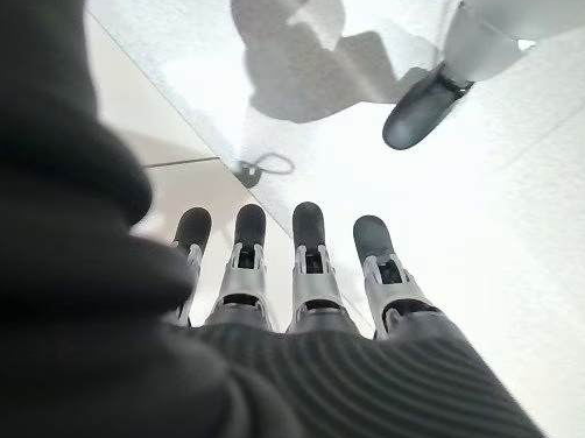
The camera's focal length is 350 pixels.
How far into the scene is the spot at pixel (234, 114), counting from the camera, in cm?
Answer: I'd say 51.8 cm.
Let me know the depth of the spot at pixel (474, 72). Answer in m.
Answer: 0.364 m, roughly.
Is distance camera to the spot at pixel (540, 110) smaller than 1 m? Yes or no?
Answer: Yes
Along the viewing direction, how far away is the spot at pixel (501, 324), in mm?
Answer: About 567 mm.
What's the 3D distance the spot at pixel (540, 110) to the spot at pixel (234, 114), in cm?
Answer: About 41.1 cm, straight-line.
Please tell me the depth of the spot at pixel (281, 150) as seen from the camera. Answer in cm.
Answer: Roughly 52.6 cm.
